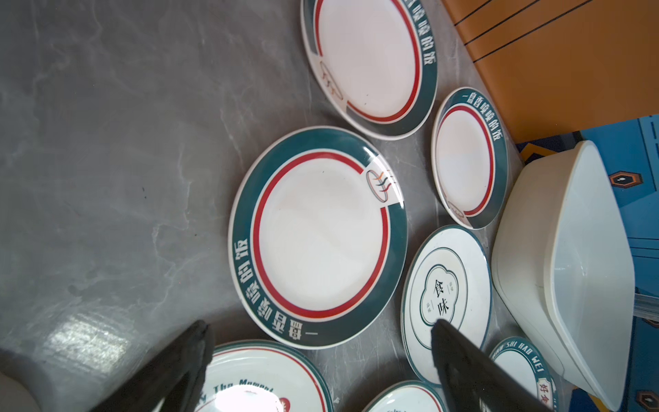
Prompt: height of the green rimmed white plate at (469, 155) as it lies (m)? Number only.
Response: 0.023

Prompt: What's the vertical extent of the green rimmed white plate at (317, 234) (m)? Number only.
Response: 0.023

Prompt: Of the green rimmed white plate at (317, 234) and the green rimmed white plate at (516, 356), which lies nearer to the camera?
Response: green rimmed white plate at (317, 234)

